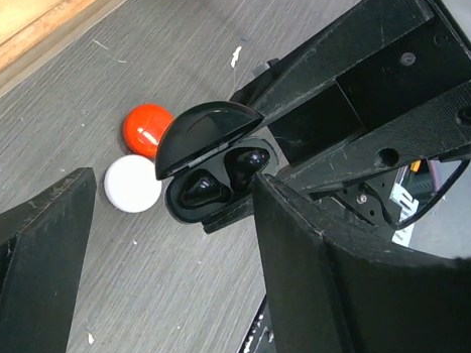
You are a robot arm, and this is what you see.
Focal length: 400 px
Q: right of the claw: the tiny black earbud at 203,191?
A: yes
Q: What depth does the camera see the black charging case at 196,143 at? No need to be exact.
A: 6 in
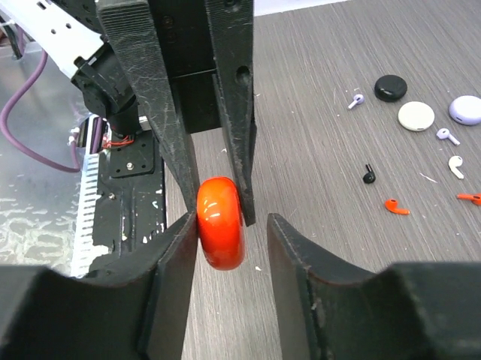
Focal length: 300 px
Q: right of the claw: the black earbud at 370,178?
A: yes
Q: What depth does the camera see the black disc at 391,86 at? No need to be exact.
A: 18 in
